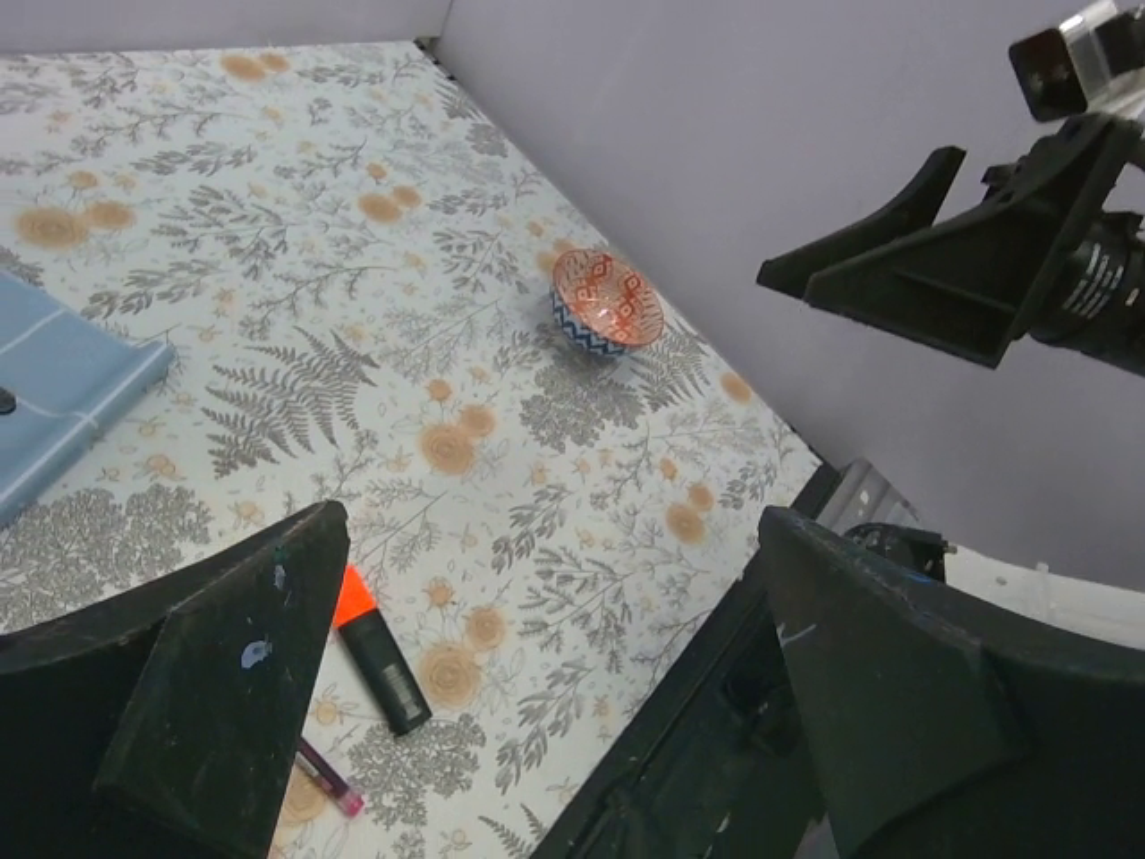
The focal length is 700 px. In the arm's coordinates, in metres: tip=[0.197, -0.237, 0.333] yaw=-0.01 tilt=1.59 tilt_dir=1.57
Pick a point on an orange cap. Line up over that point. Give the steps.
Orange cap: pixel (355, 600)
Spot straight below the gripper: (270, 820)
Gap right in the picture ≈ 0.015 m
Gap up in the picture ≈ 0.118 m
Picture right, in the arm's axes = (cos(yaw), sin(yaw)) = (cos(-0.01), sin(-0.01)) = (1.000, -0.010)
Picture up, in the arm's axes = (-sin(yaw), cos(yaw)) = (0.010, 1.000)
Move = gap right × picture right + gap up × picture up = 0.015 × (1.000, -0.010) + 0.118 × (0.010, 1.000) = (0.016, 0.118) m
Goal = tip + move = (0.197, -0.237) + (0.016, 0.118) = (0.213, -0.119) m
Distance to move = √(0.016² + 0.118²) = 0.119 m
Already lined up (within 0.02 m)? 0.119 ≥ 0.02, so no
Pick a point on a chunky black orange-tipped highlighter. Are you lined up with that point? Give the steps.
Chunky black orange-tipped highlighter: pixel (371, 645)
Spot straight below the gripper: (270, 820)
Gap right in the picture ≈ 0.029 m
Gap up in the picture ≈ 0.093 m
Picture right, in the arm's axes = (cos(yaw), sin(yaw)) = (cos(-0.01), sin(-0.01)) = (1.000, -0.010)
Picture up, in the arm's axes = (-sin(yaw), cos(yaw)) = (0.010, 1.000)
Move = gap right × picture right + gap up × picture up = 0.029 × (1.000, -0.010) + 0.093 × (0.010, 1.000) = (0.030, 0.093) m
Goal = tip + move = (0.197, -0.237) + (0.030, 0.093) = (0.227, -0.144) m
Distance to move = √(0.030² + 0.093²) = 0.098 m
Lined up (within 0.02 m)? 0.098 ≥ 0.02, so no
